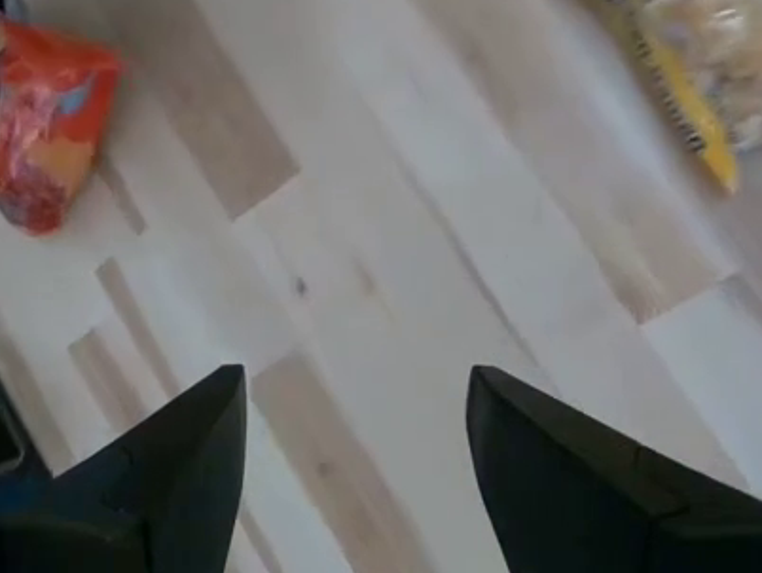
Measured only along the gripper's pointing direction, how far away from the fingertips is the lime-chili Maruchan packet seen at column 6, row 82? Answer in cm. 22.1cm
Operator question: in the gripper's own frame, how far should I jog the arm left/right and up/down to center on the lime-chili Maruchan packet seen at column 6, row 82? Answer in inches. Left by 6.2in, then up by 1.8in
